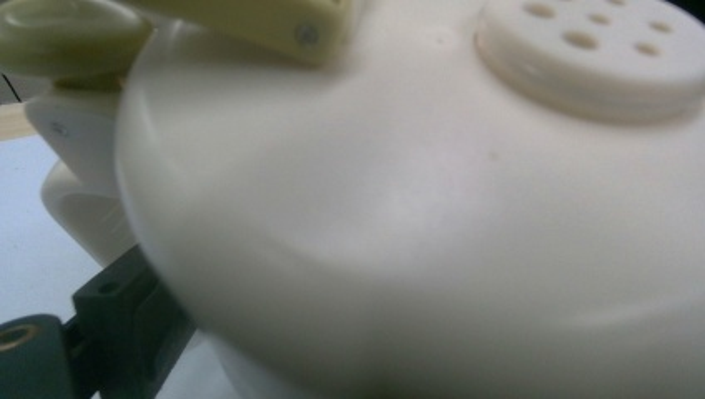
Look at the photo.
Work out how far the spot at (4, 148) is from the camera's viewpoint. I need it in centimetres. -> 20.3 centimetres
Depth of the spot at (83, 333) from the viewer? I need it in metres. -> 0.058 metres
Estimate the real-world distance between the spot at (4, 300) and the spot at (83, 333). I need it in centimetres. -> 11.7 centimetres
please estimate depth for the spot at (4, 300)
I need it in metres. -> 0.134 metres
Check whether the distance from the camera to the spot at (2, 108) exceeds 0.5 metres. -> Nope
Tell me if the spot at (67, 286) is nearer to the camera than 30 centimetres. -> Yep
